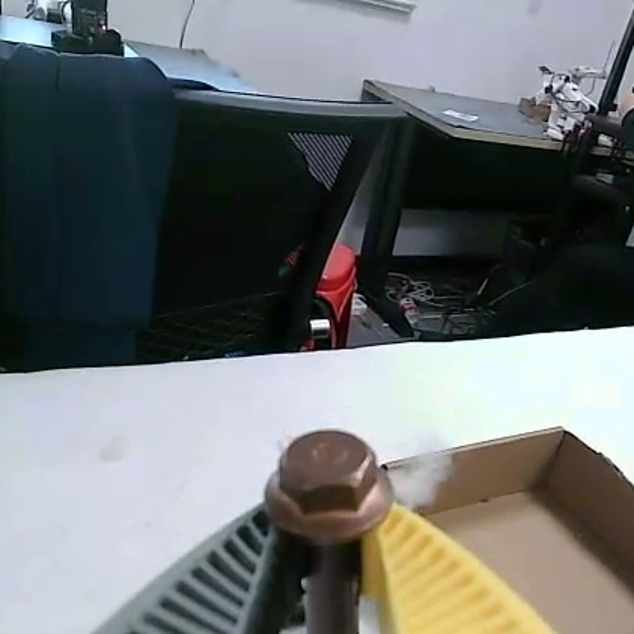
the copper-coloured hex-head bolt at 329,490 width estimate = 2.0 cm
